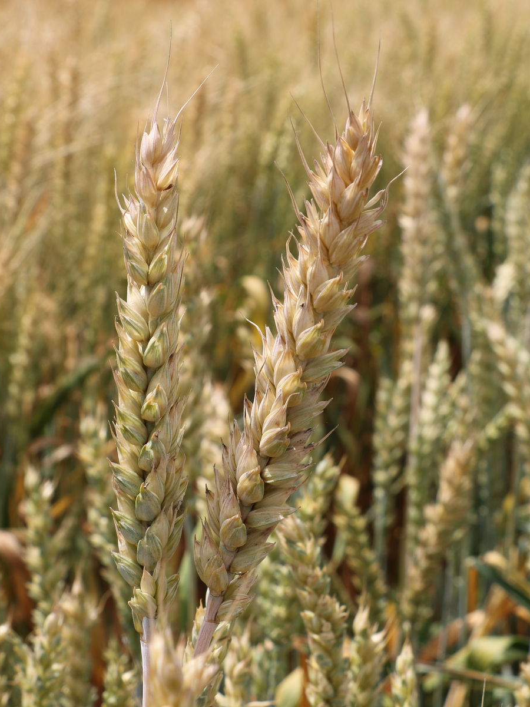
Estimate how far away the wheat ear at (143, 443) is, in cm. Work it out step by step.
Opposite edges: (150, 123), (147, 703)
True span ≈ 11.5 cm
Span in the image = √((150 − 147)² + (703 − 123)²) = 580 px
Focal length ≈ 2160 px
Depth = focal length × true span ÷ span in the image = 2160 × 11.5 ÷ 580 = 42.8 cm
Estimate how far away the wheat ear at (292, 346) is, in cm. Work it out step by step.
Opposite edges: (368, 109), (195, 654)
True span ≈ 11.2 cm
Span in the image = √((368 − 195)² + (654 − 109)²) = 572 px
Depth = focal length × true span ÷ span in the image = 2160 × 11.2 ÷ 572 = 42.3 cm
